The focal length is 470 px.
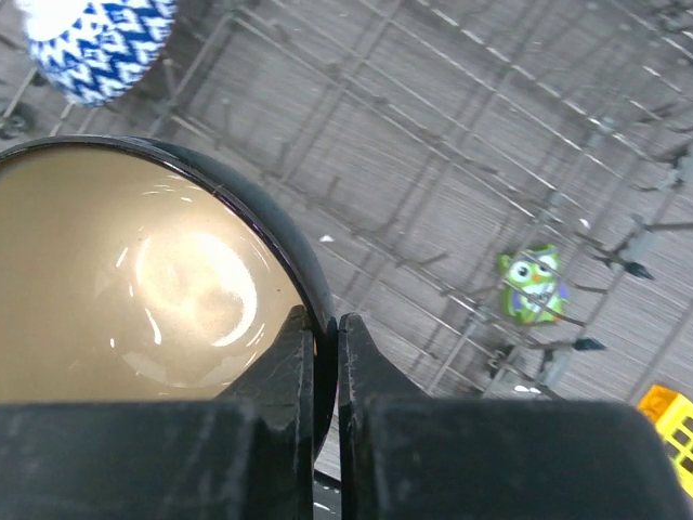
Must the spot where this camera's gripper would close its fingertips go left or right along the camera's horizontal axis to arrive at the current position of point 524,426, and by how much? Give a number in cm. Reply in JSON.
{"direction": "right", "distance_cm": 1.8}

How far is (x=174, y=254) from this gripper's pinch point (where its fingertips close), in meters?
0.067

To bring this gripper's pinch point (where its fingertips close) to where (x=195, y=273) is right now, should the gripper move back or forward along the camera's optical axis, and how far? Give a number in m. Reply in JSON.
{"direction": "forward", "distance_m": 0.027}

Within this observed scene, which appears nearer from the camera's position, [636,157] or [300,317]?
[300,317]

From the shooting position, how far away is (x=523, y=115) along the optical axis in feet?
1.396

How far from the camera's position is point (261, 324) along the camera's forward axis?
0.175m

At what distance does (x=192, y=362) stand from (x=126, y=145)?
0.302 feet

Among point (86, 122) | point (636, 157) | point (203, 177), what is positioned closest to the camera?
point (203, 177)

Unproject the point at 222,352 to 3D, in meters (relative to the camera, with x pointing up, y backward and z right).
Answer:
(-0.036, -0.178, -0.048)

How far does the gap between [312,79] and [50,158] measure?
0.320 meters

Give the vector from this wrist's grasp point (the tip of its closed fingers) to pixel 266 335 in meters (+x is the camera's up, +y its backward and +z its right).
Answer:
(-0.008, -0.025, -0.024)

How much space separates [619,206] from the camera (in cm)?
43.4

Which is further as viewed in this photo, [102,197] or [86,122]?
[86,122]

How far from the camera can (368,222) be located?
1.375ft

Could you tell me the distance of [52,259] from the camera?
0.154 m

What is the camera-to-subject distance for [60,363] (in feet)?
0.529

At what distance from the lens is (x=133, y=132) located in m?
0.404

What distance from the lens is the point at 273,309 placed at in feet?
0.562

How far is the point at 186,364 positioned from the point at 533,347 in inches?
11.85

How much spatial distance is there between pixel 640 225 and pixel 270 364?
1.167 ft

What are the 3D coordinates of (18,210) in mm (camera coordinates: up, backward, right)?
(15, -137, -98)

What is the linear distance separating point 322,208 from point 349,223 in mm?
27

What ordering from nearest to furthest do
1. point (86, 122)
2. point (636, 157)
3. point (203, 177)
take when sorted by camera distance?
point (203, 177)
point (86, 122)
point (636, 157)

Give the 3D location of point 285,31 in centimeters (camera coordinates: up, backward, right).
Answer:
(19.8, -40.8, -5.3)

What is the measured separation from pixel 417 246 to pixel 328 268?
0.082 m

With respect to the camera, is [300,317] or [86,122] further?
[86,122]

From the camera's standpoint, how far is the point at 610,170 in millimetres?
401
